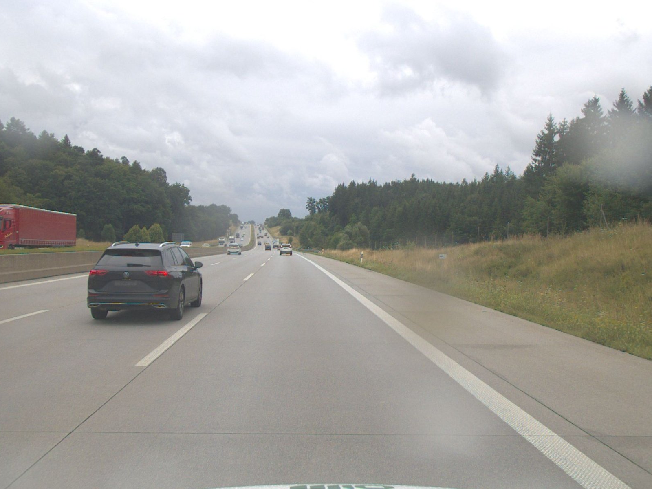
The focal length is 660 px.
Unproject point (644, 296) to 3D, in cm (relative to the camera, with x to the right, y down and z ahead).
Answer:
(847, 133, 1774)

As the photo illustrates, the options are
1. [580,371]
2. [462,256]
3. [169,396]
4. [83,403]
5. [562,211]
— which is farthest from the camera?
[562,211]

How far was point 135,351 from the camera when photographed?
9127 millimetres

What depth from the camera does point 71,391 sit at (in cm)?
666

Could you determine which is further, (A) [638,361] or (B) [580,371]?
(A) [638,361]

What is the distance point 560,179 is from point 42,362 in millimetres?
53686

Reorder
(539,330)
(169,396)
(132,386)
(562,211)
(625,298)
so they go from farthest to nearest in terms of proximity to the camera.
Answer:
(562,211), (625,298), (539,330), (132,386), (169,396)

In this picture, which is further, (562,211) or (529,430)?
(562,211)

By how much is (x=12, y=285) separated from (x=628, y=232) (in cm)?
2317

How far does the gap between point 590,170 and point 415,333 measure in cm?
4752

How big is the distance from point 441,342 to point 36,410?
20.9ft

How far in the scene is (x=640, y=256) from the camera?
22770 millimetres

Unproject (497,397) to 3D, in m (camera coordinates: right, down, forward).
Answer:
(1.75, 1.48, 6.76)

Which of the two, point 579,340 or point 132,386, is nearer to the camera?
point 132,386

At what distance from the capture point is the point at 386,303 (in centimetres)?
1711

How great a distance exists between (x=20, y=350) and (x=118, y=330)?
1.87m

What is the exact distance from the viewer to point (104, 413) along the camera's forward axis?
5.87 meters

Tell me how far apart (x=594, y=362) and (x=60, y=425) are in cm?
672

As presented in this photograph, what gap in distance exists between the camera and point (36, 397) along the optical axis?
6.32 m

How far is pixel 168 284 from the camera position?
10943 millimetres

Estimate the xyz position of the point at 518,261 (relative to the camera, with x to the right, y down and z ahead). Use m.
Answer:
(9.05, 0.74, 31.27)

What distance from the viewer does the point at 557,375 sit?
787cm

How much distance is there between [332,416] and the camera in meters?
5.89
